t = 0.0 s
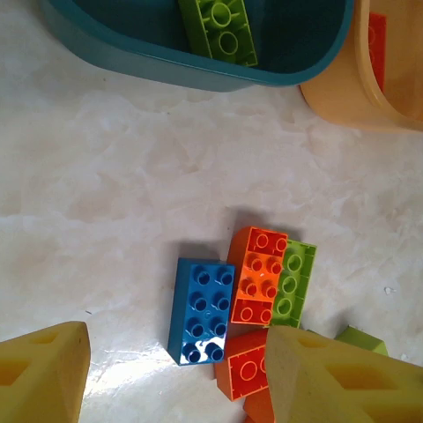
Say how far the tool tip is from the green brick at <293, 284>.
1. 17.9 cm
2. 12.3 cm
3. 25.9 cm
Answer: 1
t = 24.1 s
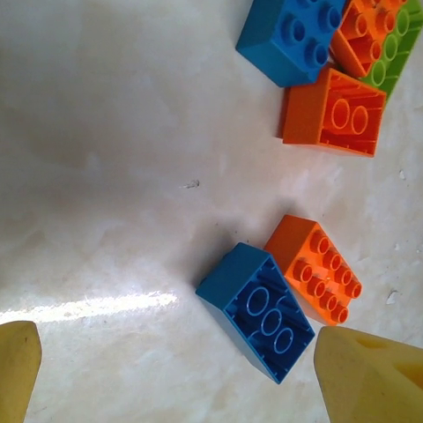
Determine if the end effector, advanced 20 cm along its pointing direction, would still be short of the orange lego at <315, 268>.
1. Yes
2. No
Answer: 2
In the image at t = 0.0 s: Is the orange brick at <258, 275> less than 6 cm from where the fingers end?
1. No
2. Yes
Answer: 1
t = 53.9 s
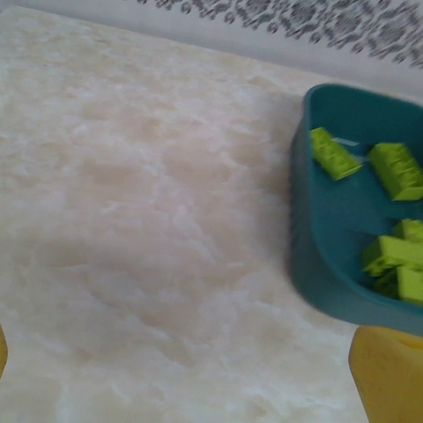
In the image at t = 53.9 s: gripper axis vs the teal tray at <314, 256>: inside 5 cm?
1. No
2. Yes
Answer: 1
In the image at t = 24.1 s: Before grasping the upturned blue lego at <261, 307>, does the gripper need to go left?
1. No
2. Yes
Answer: 1
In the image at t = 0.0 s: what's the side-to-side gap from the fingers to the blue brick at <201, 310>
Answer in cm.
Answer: right: 1.4 cm
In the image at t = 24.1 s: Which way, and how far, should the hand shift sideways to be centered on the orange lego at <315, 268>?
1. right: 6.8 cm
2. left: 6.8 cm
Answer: 1
